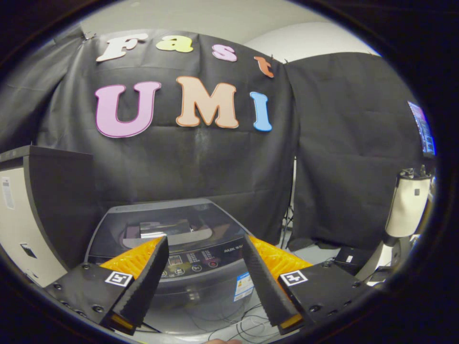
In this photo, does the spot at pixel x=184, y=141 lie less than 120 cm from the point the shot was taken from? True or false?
True

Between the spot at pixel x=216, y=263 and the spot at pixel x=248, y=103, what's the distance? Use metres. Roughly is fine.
About 0.90 m

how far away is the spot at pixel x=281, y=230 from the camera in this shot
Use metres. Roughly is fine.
About 1.12 m

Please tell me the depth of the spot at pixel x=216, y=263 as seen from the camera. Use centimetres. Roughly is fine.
About 23 cm

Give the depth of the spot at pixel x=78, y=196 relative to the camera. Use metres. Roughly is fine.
About 0.22 m

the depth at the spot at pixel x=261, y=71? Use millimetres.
About 933 mm

